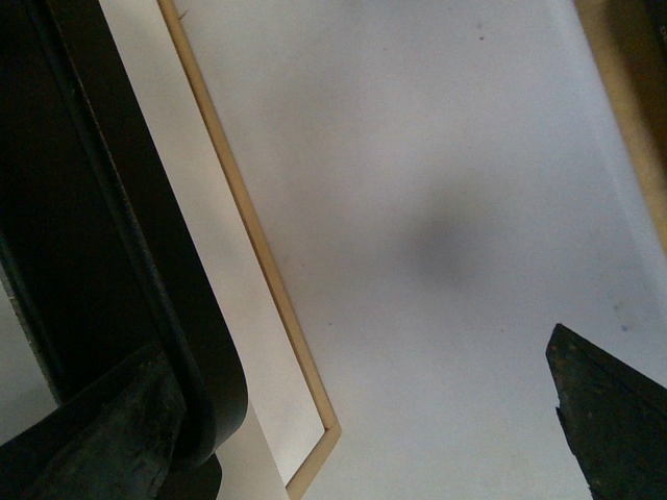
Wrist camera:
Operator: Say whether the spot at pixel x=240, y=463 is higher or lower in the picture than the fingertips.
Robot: lower
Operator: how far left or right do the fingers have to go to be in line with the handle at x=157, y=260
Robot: left: 4.5cm
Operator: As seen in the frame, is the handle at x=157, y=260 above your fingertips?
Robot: yes
